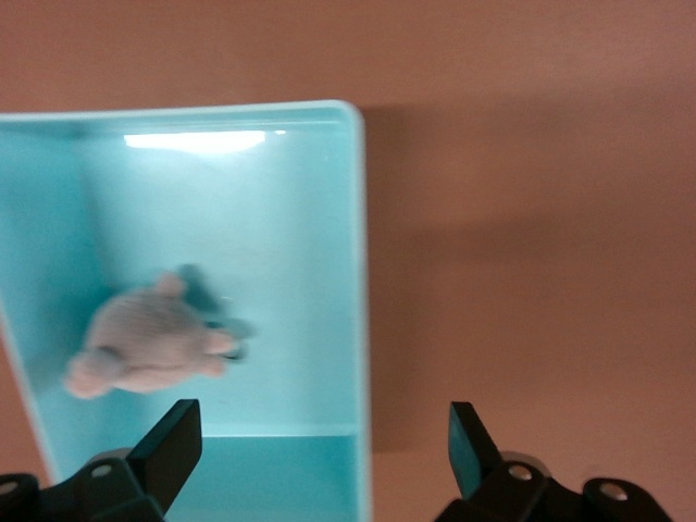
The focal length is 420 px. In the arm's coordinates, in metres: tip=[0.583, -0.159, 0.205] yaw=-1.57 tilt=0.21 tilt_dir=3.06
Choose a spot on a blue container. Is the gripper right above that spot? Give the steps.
Blue container: pixel (247, 195)
Going straight down, the gripper lands at: (343, 266)
Error right in the image ≈ -0.077 m
Error up in the image ≈ 0.063 m
Image right, in the arm's axes = (cos(yaw), sin(yaw)) = (cos(-1.57), sin(-1.57)) = (0.001, -1.000)
Image up, in the arm's axes = (-sin(yaw), cos(yaw)) = (1.000, 0.001)
Move = error right × image right + error up × image up = -0.077 × (0.001, -1.000) + 0.063 × (1.000, 0.001) = (0.063, 0.077) m
Goal = tip + move = (0.583, -0.159) + (0.063, 0.077) = (0.646, -0.082) m
Length of the move = √(0.063² + 0.077²) = 0.099 m
Lined up (within 0.02 m)? 0.099 ≥ 0.02, so no
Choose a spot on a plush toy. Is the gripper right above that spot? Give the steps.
Plush toy: pixel (148, 342)
Going straight down, the gripper lands at: (343, 266)
Error right in the image ≈ -0.147 m
Error up in the image ≈ -0.039 m
Image right, in the arm's axes = (cos(yaw), sin(yaw)) = (cos(-1.57), sin(-1.57)) = (0.001, -1.000)
Image up, in the arm's axes = (-sin(yaw), cos(yaw)) = (1.000, 0.001)
Move = error right × image right + error up × image up = -0.147 × (0.001, -1.000) + (-0.039) × (1.000, 0.001) = (-0.039, 0.147) m
Goal = tip + move = (0.583, -0.159) + (-0.039, 0.147) = (0.544, -0.012) m
Length of the move = √((-0.039)² + 0.147²) = 0.152 m
Lined up (within 0.02 m)? 0.152 ≥ 0.02, so no
